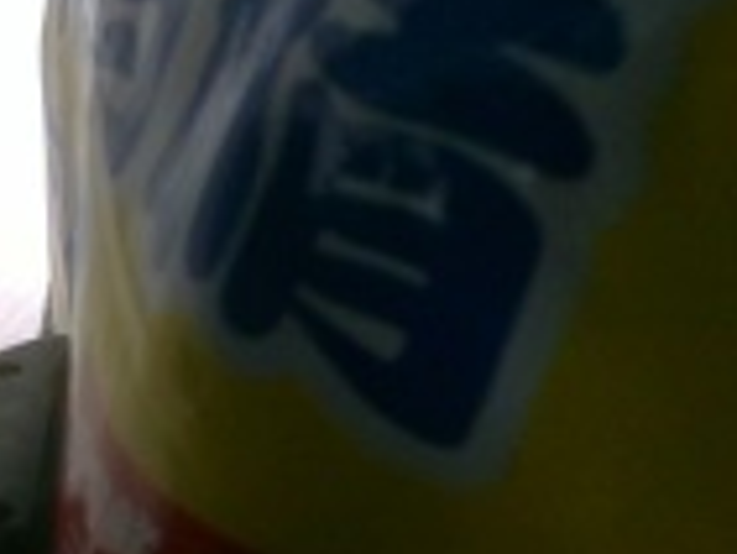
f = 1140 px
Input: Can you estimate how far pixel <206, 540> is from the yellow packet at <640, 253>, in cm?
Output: 2.6 cm
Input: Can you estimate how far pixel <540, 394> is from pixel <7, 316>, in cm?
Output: 43.2 cm
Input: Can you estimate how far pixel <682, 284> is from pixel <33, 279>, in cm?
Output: 42.8 cm
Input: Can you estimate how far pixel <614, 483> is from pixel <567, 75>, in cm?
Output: 1.8 cm
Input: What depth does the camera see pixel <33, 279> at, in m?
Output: 0.454 m
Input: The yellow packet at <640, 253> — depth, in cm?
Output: 5.3 cm
